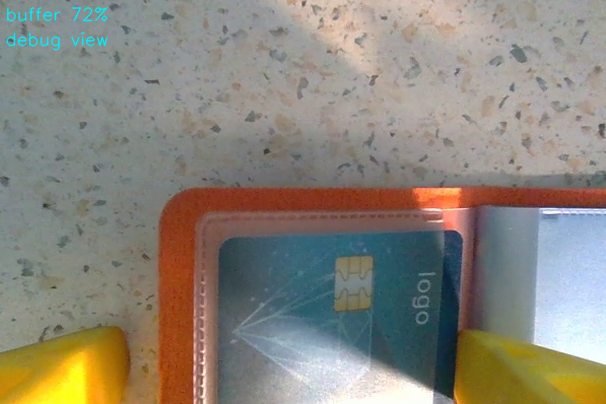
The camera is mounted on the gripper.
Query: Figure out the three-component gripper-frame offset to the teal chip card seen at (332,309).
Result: right: 0.9 cm, up: 1.7 cm, back: 0.4 cm
